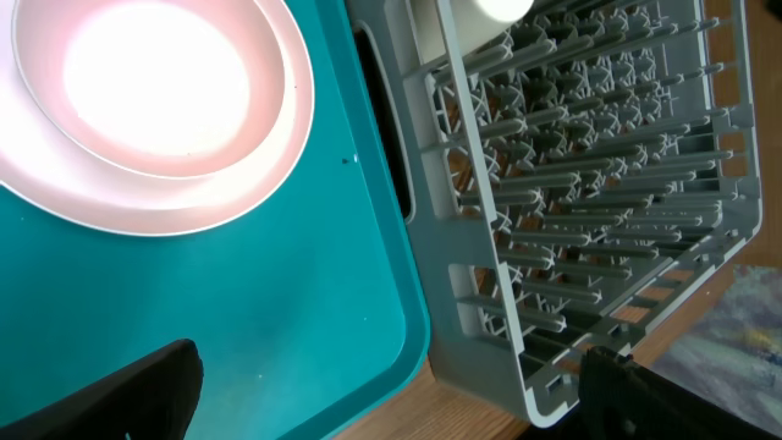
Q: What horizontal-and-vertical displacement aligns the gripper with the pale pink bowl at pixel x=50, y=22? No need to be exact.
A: Left 18 cm, up 7 cm.
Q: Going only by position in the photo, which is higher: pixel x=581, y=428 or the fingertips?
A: The fingertips.
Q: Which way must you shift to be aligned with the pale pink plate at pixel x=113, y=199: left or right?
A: Left.
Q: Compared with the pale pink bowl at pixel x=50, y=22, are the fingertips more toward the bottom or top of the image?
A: Bottom.
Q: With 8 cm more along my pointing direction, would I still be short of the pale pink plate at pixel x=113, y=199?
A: Yes.
